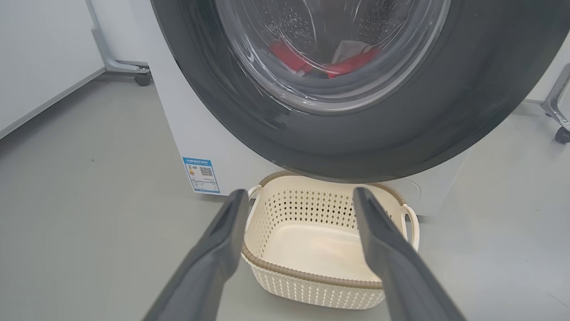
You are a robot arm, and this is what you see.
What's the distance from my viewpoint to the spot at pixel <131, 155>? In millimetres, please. Its depth is about 846 millimetres.
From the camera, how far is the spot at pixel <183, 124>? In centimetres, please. Maybe 54.9 centimetres.
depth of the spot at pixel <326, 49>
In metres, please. Close to 0.478 metres.
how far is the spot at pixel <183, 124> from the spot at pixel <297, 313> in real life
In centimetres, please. I get 42.5 centimetres.
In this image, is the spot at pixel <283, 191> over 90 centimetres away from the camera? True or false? False.
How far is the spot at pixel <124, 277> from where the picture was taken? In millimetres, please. Its depth is about 535 millimetres.
